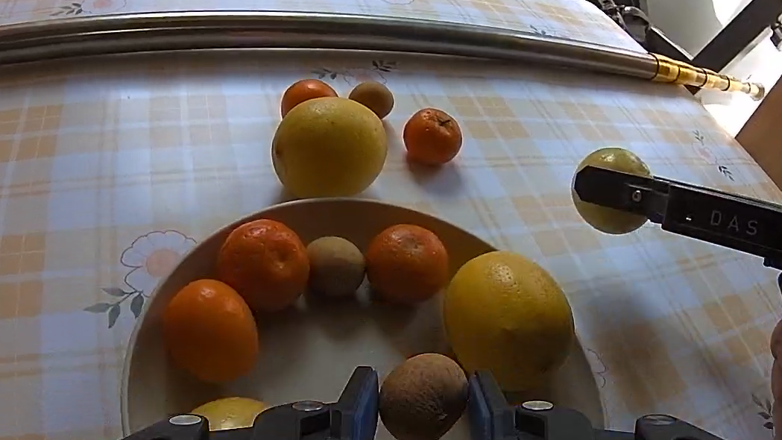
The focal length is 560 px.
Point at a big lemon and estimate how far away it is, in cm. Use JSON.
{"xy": [329, 148], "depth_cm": 26.3}
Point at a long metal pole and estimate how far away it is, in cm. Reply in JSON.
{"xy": [280, 32], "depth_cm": 36.3}
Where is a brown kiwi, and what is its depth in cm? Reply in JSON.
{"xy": [422, 404], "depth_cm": 13.3}
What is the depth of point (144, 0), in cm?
38.3
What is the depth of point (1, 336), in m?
0.19
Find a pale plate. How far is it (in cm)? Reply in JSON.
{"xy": [341, 341], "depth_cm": 24.1}
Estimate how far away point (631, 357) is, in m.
0.29
